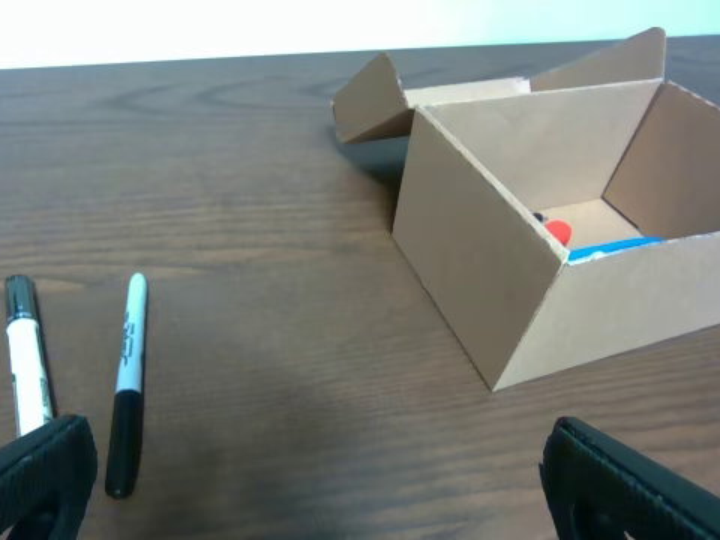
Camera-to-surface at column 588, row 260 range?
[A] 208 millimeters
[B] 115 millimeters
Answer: A
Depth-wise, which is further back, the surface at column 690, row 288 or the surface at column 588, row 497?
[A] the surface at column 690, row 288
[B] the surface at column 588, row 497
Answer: A
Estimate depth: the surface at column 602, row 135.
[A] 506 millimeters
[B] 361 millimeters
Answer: B
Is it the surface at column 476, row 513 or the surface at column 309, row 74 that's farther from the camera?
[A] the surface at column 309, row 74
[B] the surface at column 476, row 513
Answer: A
